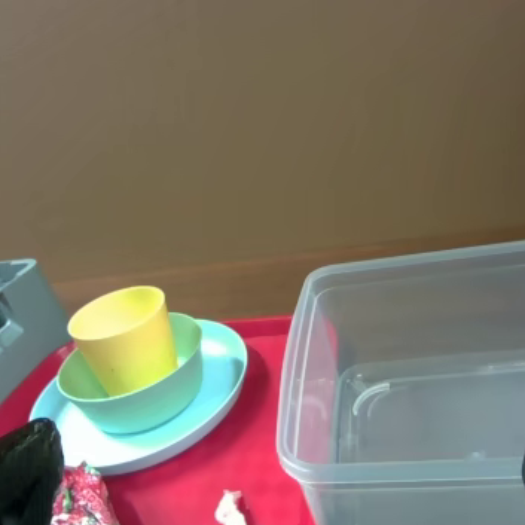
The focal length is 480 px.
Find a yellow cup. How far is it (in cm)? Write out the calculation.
Position in the image: (121, 332)
Opposite edges: (83, 357), (169, 323)
Size in pixels = √((169 - 83)² + (357 - 323)²) = 92 px
Physical size ≈ 6.5 cm
Distance from the camera = focal length · physical size / size in pixels = 480 · 6.5 / 92 = 33.9 cm
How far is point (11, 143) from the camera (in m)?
0.624
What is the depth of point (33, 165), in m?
0.635
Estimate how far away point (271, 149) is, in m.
0.585
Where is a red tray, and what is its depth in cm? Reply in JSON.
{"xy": [167, 495], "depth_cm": 31.7}
